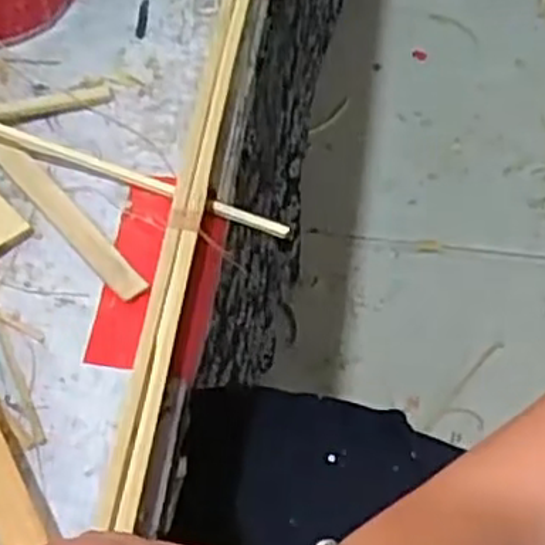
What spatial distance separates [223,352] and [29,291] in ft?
1.440

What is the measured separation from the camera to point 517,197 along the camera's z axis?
4.543 ft

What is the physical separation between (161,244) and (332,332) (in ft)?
2.716

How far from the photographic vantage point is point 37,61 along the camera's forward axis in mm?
511

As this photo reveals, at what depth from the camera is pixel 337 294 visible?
127.0 cm

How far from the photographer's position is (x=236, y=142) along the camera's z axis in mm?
488

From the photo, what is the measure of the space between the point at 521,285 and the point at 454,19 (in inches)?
19.44

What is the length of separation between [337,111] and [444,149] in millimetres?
171

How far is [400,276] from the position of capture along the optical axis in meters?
1.295

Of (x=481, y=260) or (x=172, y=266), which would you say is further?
(x=481, y=260)

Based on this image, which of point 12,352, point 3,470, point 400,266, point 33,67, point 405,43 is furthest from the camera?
point 405,43

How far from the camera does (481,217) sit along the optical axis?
1.360 m

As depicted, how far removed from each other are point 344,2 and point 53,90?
1.073 meters

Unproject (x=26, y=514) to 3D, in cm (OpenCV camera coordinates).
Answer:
(-9.3, 9.1, 33.1)

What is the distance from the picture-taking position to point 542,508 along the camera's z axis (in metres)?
0.306

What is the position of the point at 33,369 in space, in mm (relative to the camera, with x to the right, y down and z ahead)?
(-106, 43, 399)

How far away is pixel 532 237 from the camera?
134.9 centimetres

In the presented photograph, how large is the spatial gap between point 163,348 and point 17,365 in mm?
66

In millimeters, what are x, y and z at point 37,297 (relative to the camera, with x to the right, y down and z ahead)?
(-109, 12, 422)

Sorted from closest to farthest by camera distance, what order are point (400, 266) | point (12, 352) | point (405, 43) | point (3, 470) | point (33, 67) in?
point (3, 470) < point (12, 352) < point (33, 67) < point (400, 266) < point (405, 43)

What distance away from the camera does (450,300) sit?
128.0 cm

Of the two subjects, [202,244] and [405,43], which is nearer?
[202,244]
